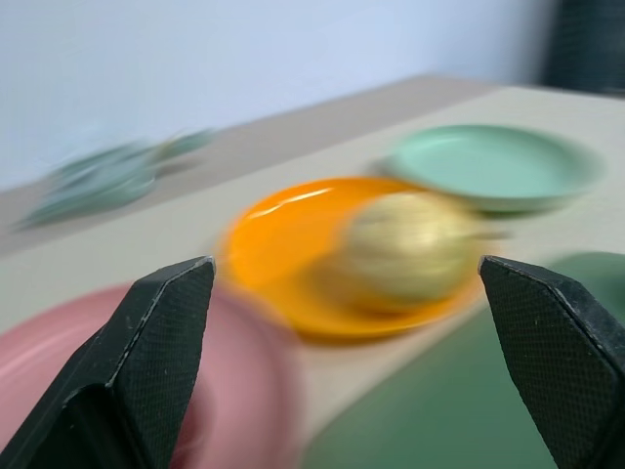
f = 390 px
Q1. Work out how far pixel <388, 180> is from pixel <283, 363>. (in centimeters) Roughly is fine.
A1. 23 centimeters

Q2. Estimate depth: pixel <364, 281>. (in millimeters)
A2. 225 millimeters

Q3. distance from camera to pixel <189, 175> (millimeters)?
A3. 477 millimeters

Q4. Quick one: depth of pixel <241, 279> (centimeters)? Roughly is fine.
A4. 27 centimeters

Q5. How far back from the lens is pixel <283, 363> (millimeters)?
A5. 201 millimeters

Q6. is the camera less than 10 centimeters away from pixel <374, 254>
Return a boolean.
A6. false

